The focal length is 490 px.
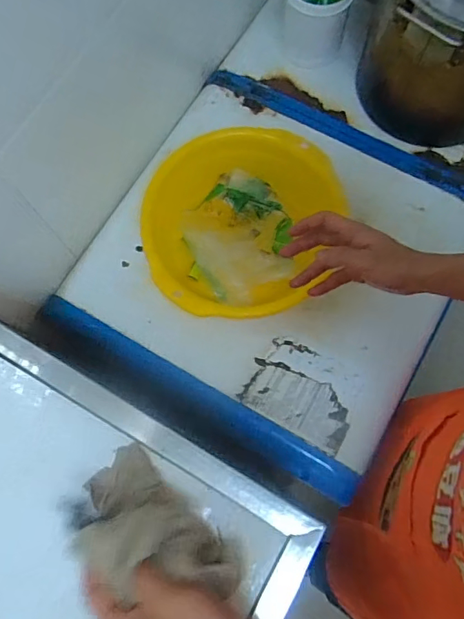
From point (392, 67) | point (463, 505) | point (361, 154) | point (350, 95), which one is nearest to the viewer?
point (463, 505)

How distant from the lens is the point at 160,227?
724 millimetres

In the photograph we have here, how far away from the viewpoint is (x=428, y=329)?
72.1 cm

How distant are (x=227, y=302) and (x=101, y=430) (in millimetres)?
308

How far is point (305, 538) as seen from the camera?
1.468ft

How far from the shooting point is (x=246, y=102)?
34.32 inches

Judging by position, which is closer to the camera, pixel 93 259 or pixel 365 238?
pixel 365 238

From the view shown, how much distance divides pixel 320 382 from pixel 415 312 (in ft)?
0.57

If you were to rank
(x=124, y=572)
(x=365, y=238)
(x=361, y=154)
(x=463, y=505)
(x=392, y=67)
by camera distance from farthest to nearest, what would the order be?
(x=361, y=154)
(x=392, y=67)
(x=365, y=238)
(x=463, y=505)
(x=124, y=572)

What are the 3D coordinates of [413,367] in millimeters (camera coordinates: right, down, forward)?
(266, 86, 721)

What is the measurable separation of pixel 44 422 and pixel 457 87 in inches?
28.23

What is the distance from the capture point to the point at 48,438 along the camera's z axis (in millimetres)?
485

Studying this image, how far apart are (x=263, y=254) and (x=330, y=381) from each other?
21.3 centimetres

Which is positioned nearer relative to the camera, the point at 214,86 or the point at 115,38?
the point at 115,38

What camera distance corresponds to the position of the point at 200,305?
666 mm

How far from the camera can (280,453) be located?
705 mm

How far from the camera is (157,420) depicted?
48.0cm

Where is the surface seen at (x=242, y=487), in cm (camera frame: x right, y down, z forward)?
(1.0, 16.7, 45.9)

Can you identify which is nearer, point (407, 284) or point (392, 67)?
point (407, 284)

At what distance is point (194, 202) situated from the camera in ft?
2.50

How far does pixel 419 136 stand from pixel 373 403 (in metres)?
0.46

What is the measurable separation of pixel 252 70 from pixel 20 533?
863 millimetres

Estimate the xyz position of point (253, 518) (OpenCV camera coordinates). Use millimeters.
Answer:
(20, 193, 452)
